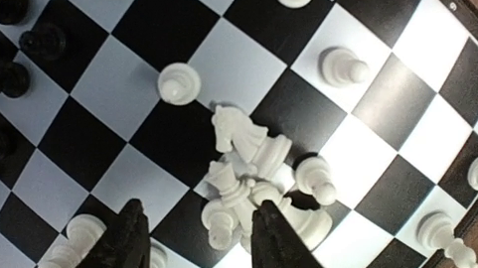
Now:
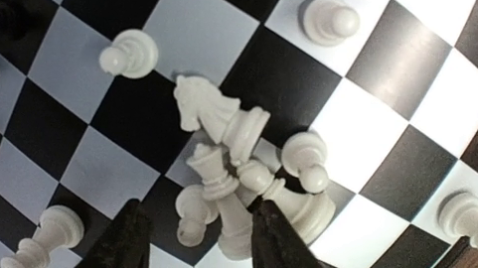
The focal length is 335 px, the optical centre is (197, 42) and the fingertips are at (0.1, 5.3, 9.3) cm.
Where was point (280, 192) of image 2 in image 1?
[288, 208]
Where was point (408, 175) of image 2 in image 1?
[395, 196]
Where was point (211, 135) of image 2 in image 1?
[242, 156]
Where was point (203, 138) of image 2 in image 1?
[235, 158]
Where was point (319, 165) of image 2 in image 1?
[329, 183]
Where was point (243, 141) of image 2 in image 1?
[272, 162]
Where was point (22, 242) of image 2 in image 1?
[58, 248]
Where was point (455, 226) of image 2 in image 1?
[432, 241]
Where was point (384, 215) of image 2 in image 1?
[373, 229]
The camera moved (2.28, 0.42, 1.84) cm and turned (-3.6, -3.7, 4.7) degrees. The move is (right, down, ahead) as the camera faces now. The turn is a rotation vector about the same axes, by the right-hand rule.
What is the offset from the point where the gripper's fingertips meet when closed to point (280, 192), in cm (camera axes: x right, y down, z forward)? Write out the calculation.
In image 1: (288, 208)
Lens distortion: too large to triangulate
Depth by eye ≈ 9.8 cm
Right of the camera ≈ 2.7 cm
Down from the camera ≈ 4.8 cm
From the fingertips = (right, down, depth) - fingertips = (2.7, 4.8, 9.8) - (0.1, 5.3, 9.3) = (2.6, -0.5, 0.5) cm
Between the fingers? maybe
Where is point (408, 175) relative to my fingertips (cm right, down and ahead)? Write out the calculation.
In image 1: (395, 196)
Lens distortion: too large to triangulate
Depth by eye ≈ 10.0 cm
Right of the camera ≈ 7.8 cm
Down from the camera ≈ 4.9 cm
From the fingertips = (right, down, depth) - fingertips = (7.8, 4.9, 10.0) - (0.1, 5.3, 9.3) = (7.7, -0.4, 0.7) cm
Between the fingers? no
